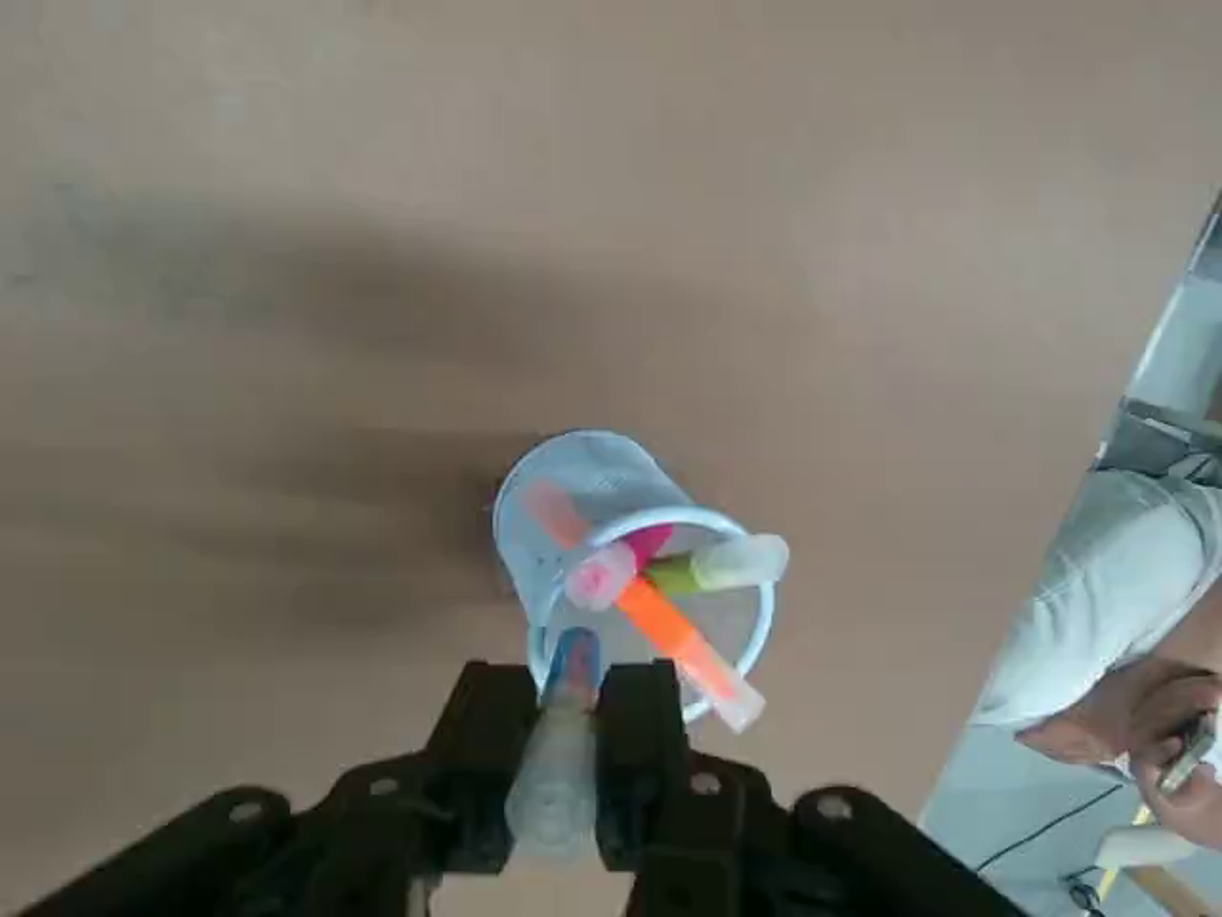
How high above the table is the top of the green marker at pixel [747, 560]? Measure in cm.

approximately 11.3cm

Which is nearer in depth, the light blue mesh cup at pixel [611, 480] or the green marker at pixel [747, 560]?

the green marker

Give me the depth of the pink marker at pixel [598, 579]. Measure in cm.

approximately 23.9cm

